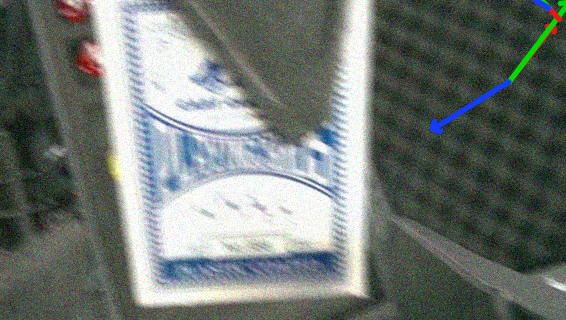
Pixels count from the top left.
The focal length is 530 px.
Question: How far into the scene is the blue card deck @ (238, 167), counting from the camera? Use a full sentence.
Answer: Seen from the camera, the blue card deck @ (238, 167) lies at a depth of 13.7 centimetres.

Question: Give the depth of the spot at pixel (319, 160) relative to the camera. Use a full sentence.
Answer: In camera coordinates, the spot at pixel (319, 160) has a depth of 13.7 centimetres.

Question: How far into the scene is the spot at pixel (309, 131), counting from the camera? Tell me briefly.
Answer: The depth of the spot at pixel (309, 131) is 13.0 centimetres.

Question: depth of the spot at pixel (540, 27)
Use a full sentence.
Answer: The spot at pixel (540, 27) lies at roughly 39.7 centimetres from the camera.

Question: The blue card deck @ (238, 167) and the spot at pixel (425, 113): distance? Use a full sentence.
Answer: In the real scene, the blue card deck @ (238, 167) and the spot at pixel (425, 113) are separated by 31.7 centimetres, point to point.

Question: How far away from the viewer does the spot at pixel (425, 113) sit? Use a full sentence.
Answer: The z-distance from the camera to the spot at pixel (425, 113) is 42.6 centimetres.

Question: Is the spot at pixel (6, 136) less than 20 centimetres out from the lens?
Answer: nope

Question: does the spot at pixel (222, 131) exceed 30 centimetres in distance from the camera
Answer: nope

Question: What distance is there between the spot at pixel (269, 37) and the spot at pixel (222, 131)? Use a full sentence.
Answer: The distance from the spot at pixel (269, 37) to the spot at pixel (222, 131) is 2.8 centimetres.

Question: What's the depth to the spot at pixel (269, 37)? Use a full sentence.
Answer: The range from the camera to the spot at pixel (269, 37) is 12.0 centimetres.

